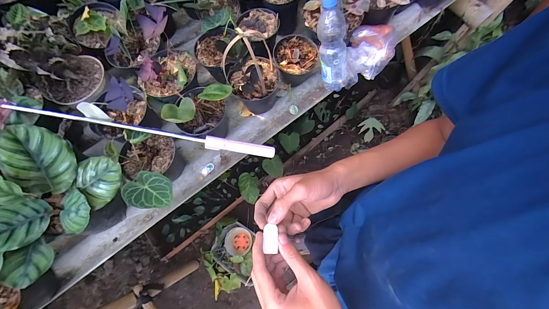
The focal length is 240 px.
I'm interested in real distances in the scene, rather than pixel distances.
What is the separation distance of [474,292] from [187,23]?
939 mm

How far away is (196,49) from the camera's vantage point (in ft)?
2.060

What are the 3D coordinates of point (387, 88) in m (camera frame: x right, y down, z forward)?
(0.776, -0.452, 1.618)

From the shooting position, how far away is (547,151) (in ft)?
0.513

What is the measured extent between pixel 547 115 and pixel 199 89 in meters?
0.582

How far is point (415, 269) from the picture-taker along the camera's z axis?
9.22 inches

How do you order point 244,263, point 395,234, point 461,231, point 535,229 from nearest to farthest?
1. point 535,229
2. point 461,231
3. point 395,234
4. point 244,263

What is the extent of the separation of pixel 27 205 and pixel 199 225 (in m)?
1.014

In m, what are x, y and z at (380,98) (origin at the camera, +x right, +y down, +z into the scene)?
(0.724, -0.381, 1.618)

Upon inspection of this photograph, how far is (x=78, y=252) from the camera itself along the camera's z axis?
0.580 metres

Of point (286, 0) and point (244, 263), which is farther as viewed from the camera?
point (244, 263)

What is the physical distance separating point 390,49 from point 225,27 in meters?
0.436

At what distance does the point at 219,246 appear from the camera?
129.5 cm

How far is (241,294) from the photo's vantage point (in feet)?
4.301

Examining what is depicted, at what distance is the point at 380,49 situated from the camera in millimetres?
603

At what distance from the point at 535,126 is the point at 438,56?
3.892ft

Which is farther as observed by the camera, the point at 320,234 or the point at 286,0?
the point at 286,0

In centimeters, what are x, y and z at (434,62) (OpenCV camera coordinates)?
(76.9, -44.0, 113.3)

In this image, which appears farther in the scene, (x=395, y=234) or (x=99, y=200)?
(x=99, y=200)

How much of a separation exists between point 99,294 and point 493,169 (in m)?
1.757

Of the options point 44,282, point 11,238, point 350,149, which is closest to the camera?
point 11,238

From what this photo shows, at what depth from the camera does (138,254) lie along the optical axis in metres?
1.338

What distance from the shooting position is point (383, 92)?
161.7 centimetres
